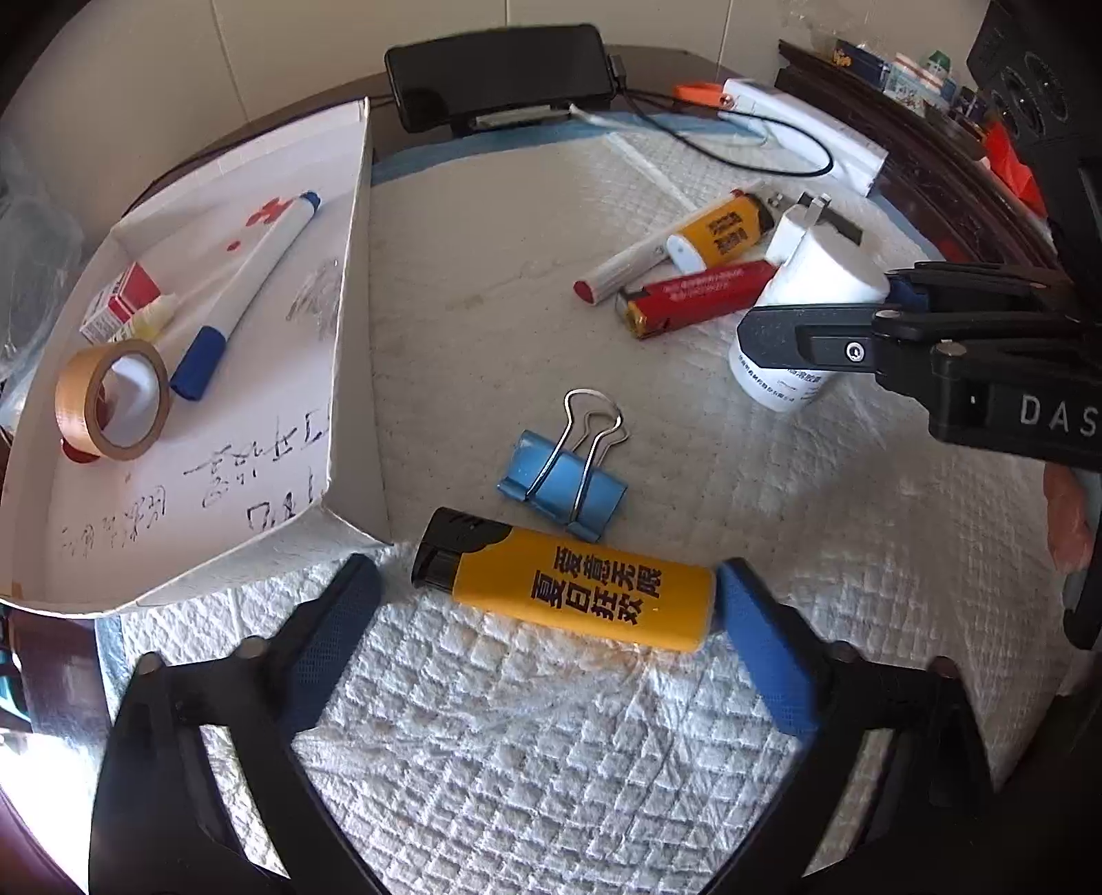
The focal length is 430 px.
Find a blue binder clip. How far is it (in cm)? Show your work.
Location: (549, 476)
Endpoints: (524, 430), (626, 484)
Size in pixels = √((626 − 524)² + (484 − 430)²) = 115 px
True size ≈ 3.3 cm
Distance = focal length × true size / size in pixels = 430 × 3.3 / 115 = 12.3 cm
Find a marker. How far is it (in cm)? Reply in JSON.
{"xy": [197, 367], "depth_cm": 13.2}
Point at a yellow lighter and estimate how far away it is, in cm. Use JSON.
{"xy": [495, 566], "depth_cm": 10.2}
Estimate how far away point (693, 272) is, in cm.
15.1
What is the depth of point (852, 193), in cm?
22.3
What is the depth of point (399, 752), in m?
0.09
